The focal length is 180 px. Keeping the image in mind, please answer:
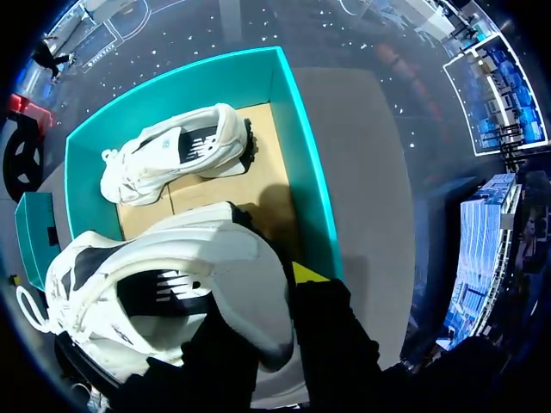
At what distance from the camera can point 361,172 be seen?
33.0 cm

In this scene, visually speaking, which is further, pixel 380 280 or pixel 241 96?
pixel 380 280

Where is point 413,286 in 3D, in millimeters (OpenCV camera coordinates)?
(368, 242, 356)

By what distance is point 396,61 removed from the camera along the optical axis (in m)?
0.356

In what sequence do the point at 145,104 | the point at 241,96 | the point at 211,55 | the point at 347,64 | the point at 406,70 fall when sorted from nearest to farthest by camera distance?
the point at 145,104, the point at 241,96, the point at 211,55, the point at 347,64, the point at 406,70

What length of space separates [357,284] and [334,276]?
20.8cm

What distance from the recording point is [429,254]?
1.205 ft

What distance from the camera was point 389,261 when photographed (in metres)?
0.339

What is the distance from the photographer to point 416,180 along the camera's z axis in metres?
0.353

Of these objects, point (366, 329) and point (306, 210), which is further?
point (366, 329)

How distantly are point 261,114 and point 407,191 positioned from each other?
356 millimetres

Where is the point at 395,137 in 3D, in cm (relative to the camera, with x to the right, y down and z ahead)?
(26.8, -14.0, 34.4)

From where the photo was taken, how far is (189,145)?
0.243 meters

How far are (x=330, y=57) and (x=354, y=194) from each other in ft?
1.077

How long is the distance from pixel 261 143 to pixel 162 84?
187 mm

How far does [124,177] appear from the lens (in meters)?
0.184

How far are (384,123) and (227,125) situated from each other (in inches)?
13.64

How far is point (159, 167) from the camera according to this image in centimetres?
17.3

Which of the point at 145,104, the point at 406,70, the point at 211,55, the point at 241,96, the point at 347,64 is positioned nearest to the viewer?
the point at 145,104

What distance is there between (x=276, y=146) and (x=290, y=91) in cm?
13.4

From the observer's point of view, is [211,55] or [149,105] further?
[211,55]

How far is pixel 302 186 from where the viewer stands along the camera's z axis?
0.228 metres

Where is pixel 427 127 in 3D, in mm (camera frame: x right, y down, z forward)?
(421, -200, 364)
